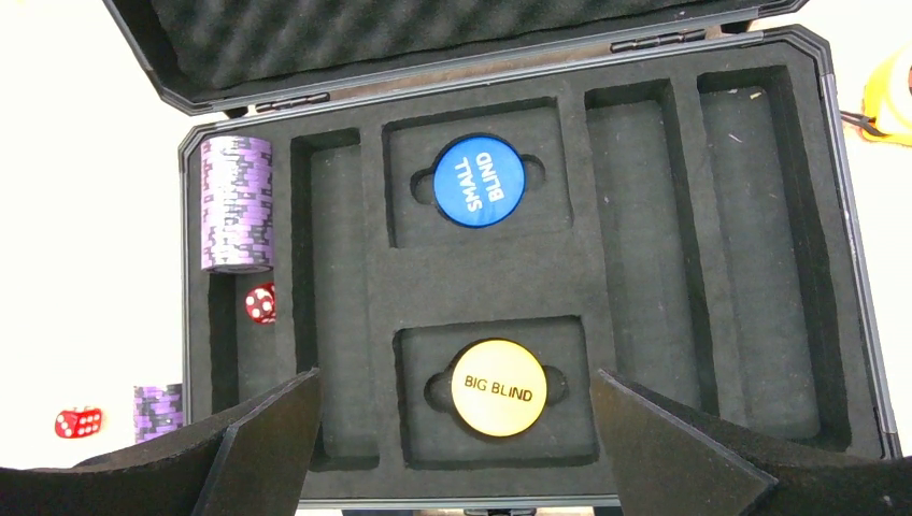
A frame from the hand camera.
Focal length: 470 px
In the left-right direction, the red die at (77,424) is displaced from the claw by 24.9 cm left.
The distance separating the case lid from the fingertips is 22.4 cm.
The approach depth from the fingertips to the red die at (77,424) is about 7.2 cm.
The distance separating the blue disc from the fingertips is 13.2 cm.
